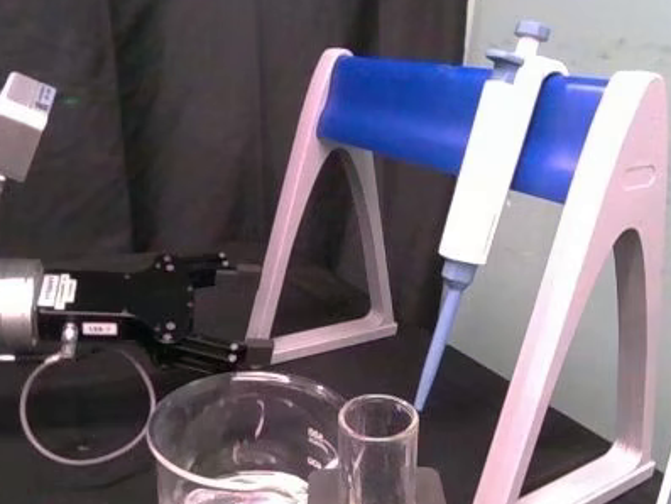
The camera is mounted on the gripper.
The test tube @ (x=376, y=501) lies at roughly 5.2in from the camera.
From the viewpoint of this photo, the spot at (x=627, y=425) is 18.2in away.
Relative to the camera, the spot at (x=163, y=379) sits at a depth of 21.6in.
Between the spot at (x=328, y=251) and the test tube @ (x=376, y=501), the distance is 36.8in.
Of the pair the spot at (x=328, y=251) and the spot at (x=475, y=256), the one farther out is the spot at (x=328, y=251).
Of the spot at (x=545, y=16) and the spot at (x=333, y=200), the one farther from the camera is the spot at (x=333, y=200).
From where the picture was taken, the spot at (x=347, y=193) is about 41.0in away.
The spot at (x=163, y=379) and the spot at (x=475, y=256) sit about 11.6in from each other.
